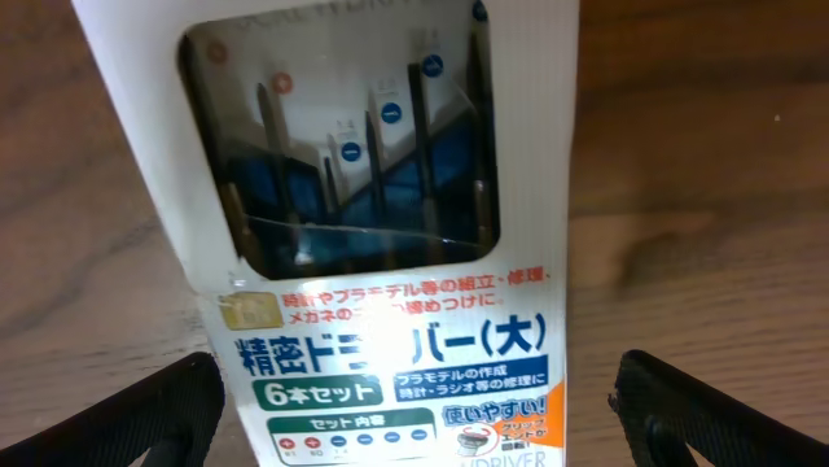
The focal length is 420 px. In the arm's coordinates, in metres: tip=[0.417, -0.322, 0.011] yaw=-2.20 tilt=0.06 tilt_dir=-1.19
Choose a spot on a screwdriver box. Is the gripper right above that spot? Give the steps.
Screwdriver box: pixel (350, 125)
Where the gripper would land: (409, 386)
Offset right in the picture ≈ -0.013 m
Offset up in the picture ≈ 0.056 m
Picture right, in the arm's axes = (cos(yaw), sin(yaw)) = (cos(-2.20), sin(-2.20)) = (-0.589, -0.808)
Picture up, in the arm's axes = (-sin(yaw), cos(yaw)) = (0.808, -0.589)
Move = offset right × picture right + offset up × picture up = -0.013 × (-0.589, -0.808) + 0.056 × (0.808, -0.589) = (0.053, -0.022) m
Goal = tip + move = (0.417, -0.322) + (0.053, -0.022) = (0.470, -0.344) m
Distance to move = √(0.053² + (-0.022)²) = 0.057 m
Lined up (within 0.02 m)? 0.057 ≥ 0.02, so no
